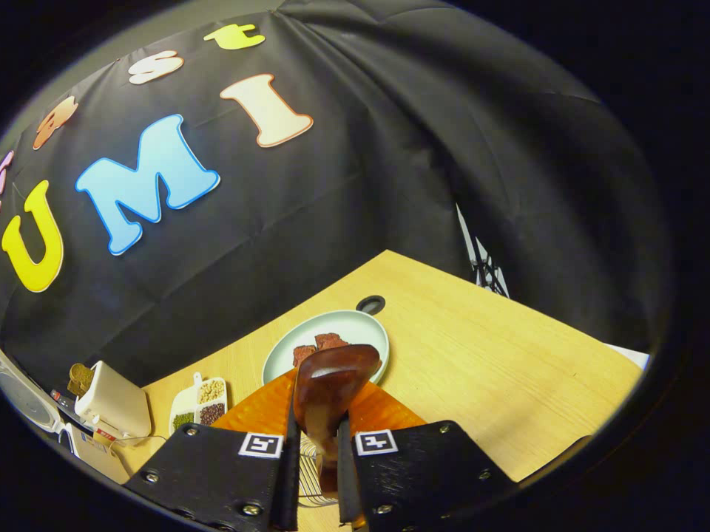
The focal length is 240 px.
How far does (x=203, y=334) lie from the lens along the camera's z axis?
520 millimetres

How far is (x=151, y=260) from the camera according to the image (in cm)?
42.8

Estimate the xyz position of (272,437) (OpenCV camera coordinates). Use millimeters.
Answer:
(-25, 67, 57)

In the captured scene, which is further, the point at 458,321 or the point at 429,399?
the point at 458,321

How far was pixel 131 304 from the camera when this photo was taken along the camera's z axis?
1.330ft

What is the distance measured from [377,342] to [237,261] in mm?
415

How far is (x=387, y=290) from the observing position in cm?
44.4

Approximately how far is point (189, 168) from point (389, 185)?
0.538m

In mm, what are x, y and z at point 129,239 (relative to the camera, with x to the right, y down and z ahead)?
(-545, -83, 384)

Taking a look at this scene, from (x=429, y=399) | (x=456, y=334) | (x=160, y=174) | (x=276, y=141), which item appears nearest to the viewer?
(x=429, y=399)

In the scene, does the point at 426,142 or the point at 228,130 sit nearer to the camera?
the point at 228,130

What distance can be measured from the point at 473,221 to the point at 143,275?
0.931 meters

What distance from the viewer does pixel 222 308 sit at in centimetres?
53.7

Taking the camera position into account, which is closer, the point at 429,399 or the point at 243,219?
the point at 429,399

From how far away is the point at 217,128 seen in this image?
17.31 inches

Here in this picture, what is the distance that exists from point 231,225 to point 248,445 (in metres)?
0.564

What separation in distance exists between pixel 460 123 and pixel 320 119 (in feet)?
1.262

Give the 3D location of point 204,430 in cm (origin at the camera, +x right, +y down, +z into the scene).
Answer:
(-4.8, 6.5, 5.1)

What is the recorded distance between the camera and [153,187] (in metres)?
0.396

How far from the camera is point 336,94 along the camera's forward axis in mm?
546

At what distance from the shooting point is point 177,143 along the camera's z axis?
1.310 feet

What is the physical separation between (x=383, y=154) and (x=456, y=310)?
51.8 cm

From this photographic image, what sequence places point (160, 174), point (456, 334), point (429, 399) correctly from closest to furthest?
point (429, 399) → point (456, 334) → point (160, 174)
